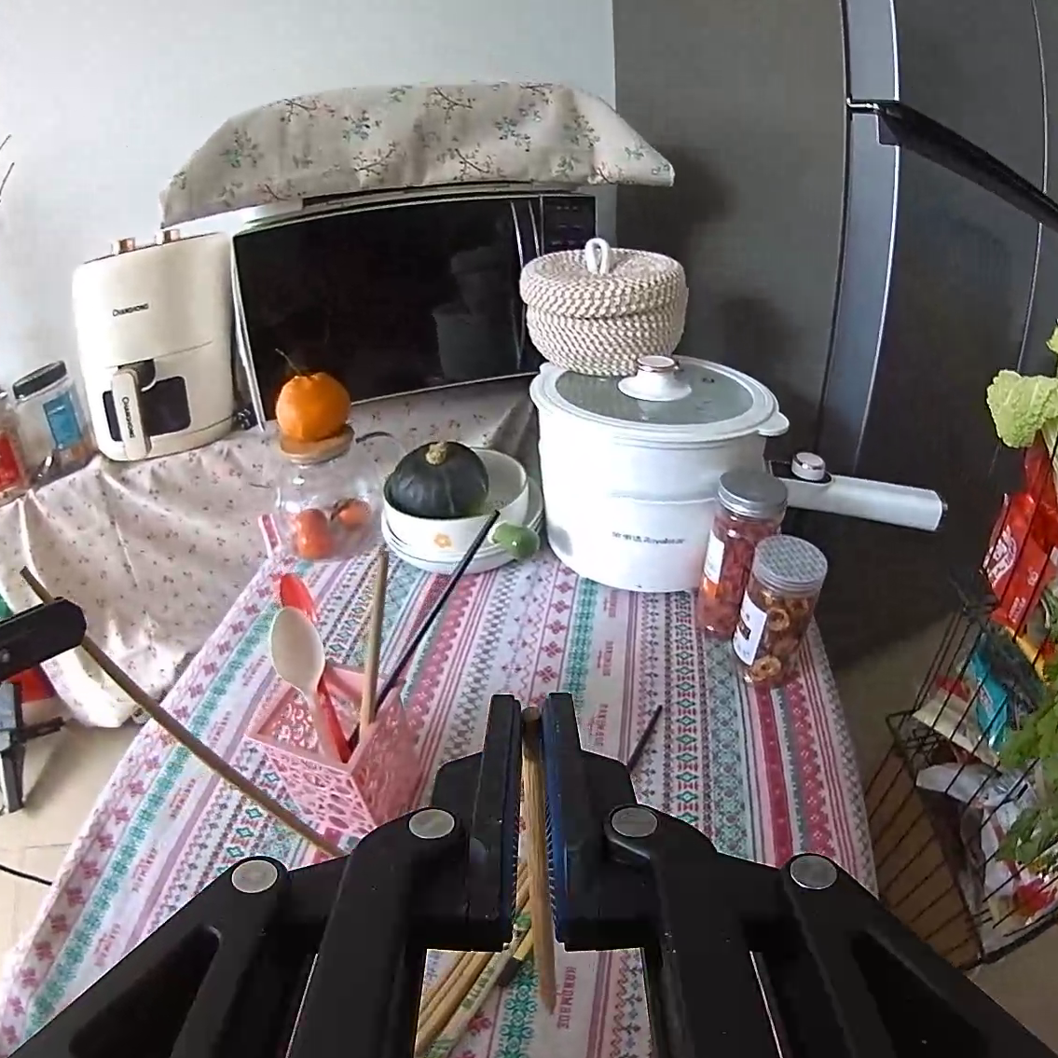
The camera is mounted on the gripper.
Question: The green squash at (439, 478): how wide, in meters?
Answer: 0.103 m.

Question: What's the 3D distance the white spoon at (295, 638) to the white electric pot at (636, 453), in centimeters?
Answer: 29.0 cm.

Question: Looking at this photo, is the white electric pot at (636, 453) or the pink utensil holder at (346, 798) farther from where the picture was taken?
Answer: The white electric pot.

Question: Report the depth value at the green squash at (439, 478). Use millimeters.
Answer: 550 mm.

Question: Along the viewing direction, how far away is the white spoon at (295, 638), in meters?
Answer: 0.334 m.

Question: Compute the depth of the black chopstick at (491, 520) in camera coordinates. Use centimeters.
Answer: 53.5 cm.

